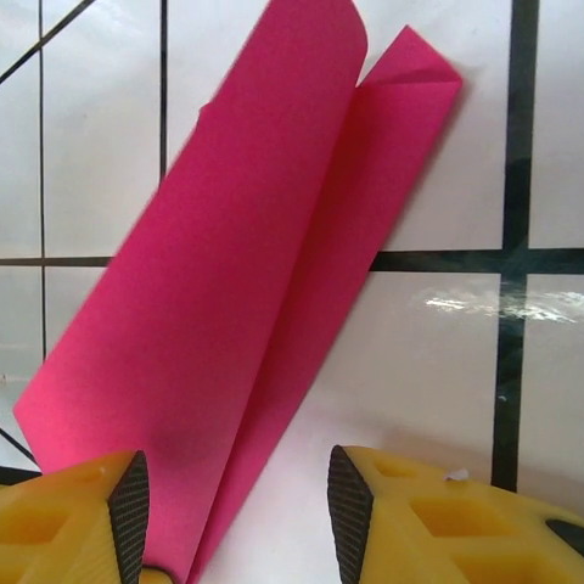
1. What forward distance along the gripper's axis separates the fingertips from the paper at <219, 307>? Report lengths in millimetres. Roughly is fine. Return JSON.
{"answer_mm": 22}
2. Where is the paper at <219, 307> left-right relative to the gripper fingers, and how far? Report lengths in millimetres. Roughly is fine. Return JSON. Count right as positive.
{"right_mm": -4}
